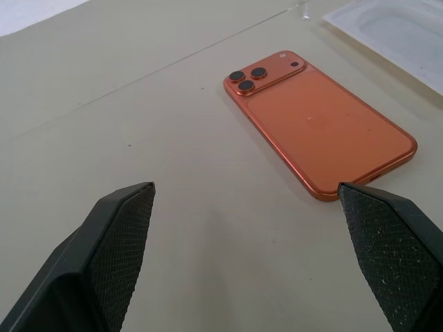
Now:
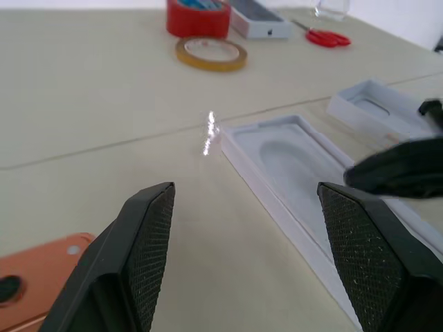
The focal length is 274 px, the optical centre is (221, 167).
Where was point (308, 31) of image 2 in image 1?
out of view
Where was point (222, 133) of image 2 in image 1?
out of view
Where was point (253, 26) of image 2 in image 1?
out of view
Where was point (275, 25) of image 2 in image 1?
out of view
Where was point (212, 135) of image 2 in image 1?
out of view
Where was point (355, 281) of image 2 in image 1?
on the gripper
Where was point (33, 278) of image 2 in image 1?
[268, 65]
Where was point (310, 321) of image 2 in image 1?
out of view
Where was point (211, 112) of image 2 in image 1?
out of view
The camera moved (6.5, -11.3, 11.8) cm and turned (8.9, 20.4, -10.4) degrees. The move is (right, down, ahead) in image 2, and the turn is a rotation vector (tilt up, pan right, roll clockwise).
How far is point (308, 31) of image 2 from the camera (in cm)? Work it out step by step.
Match in image 1: out of view, so can't triangulate
Estimated depth ~ 55.6 cm
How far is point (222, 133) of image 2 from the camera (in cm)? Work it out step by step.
Match in image 1: out of view, so can't triangulate
Estimated depth ~ 27.7 cm
